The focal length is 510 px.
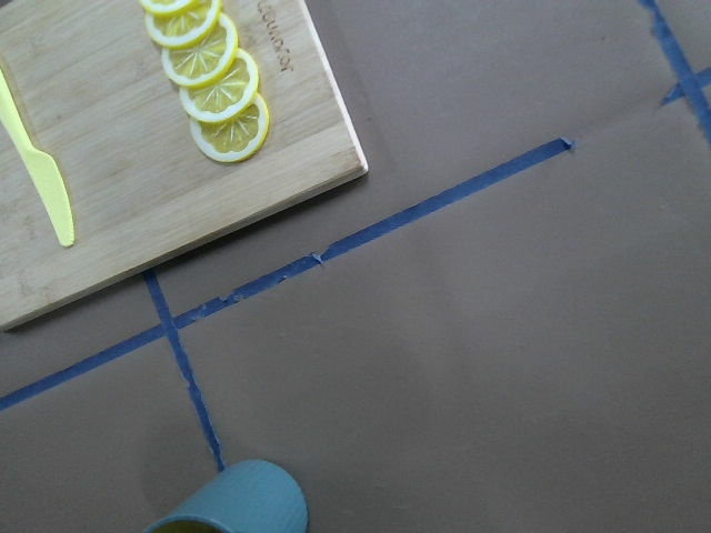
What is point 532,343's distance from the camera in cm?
34.5

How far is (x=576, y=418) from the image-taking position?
0.34m

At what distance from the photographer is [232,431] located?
38.3 cm

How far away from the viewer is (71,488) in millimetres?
406

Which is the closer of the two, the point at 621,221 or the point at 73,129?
the point at 621,221

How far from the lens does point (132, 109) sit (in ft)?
1.27

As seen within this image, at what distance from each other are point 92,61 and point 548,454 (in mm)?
438

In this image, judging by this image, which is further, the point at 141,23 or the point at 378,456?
the point at 141,23

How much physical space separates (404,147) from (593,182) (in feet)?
0.42

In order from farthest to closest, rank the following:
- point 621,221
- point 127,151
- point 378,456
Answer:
1. point 127,151
2. point 378,456
3. point 621,221

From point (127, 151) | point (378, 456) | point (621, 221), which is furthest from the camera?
point (127, 151)

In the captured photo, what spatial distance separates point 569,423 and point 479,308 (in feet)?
0.31

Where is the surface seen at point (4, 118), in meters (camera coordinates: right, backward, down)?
(-0.275, -0.400, -0.115)

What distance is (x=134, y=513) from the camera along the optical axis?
39.6 centimetres

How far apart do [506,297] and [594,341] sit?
63 mm

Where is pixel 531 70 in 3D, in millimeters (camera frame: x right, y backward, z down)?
(119, -349, -132)

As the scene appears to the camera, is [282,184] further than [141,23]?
No

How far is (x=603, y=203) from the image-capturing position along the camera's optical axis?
0.34 metres

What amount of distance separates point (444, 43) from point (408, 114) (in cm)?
5.5

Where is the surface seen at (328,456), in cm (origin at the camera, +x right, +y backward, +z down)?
(-2.1, -36.9, 13.8)

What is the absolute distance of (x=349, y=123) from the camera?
1.177 feet

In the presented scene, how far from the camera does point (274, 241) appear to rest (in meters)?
0.38

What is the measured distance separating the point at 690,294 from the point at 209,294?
33.0 centimetres
